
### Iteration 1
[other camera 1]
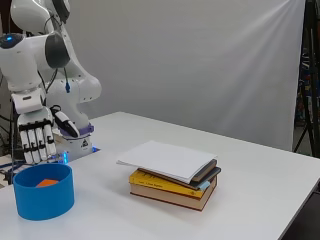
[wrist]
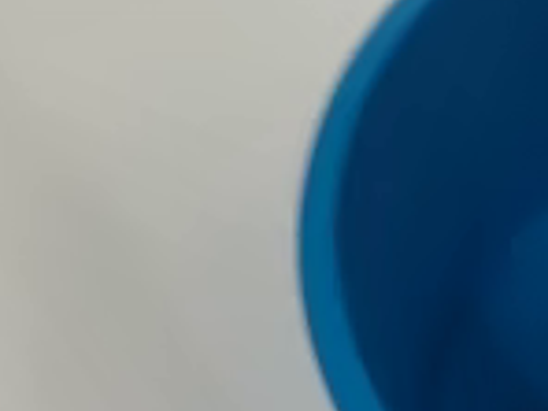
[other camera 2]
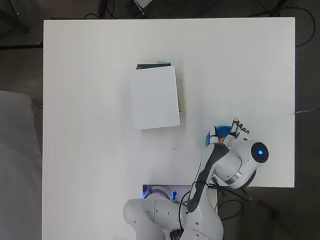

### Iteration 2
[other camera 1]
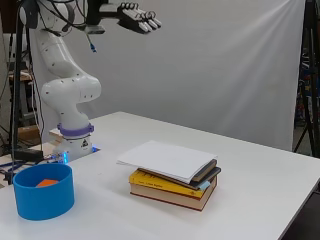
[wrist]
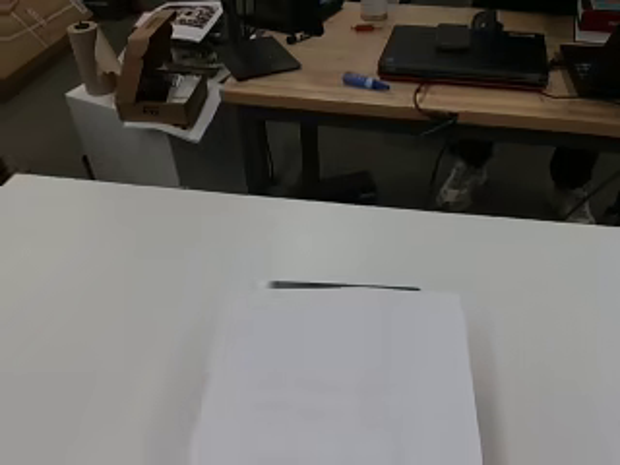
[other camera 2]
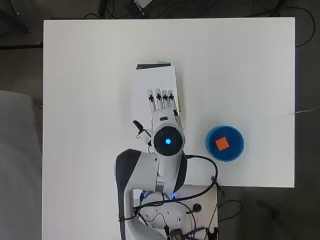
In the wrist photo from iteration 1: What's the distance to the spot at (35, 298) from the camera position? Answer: The spot at (35, 298) sits about 334 millimetres away.
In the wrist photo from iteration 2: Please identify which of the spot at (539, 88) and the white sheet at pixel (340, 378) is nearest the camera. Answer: The white sheet at pixel (340, 378) is closer to the camera.
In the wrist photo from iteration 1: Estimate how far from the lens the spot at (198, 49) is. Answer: Estimated at 380 millimetres.
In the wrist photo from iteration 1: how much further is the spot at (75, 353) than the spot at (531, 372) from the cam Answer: Roughly 64 millimetres.
